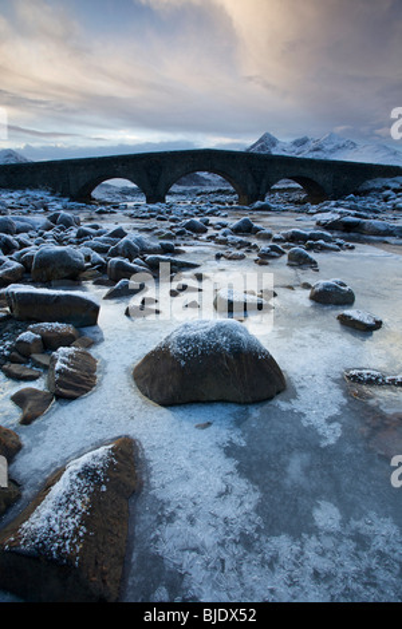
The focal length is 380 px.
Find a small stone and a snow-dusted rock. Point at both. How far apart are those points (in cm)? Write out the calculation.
Small stone: at (359, 320), depth ≈ 283.3 cm
Snow-dusted rock: at (209, 366), depth ≈ 195.8 cm
Offset across the image ≈ 117.5 cm
Depth offset = 283.3 - 195.8 = 87.5 cm
Straight-line distance = √(offset across the image² + depth offset²) = √(117.5² + 87.5²) = 146.5 cm
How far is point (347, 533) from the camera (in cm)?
140.4
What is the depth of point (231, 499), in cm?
150.0
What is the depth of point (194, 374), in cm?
195.6
